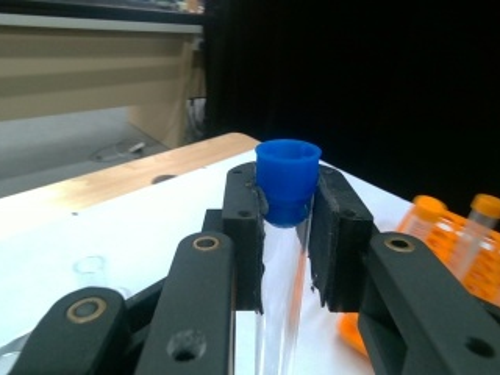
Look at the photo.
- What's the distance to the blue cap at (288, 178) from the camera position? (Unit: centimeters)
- About 8.7 centimeters from the camera.
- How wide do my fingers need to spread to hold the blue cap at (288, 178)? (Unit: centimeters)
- 1.6 centimeters or so.
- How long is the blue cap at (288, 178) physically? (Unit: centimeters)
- It's about 2.5 centimeters long.
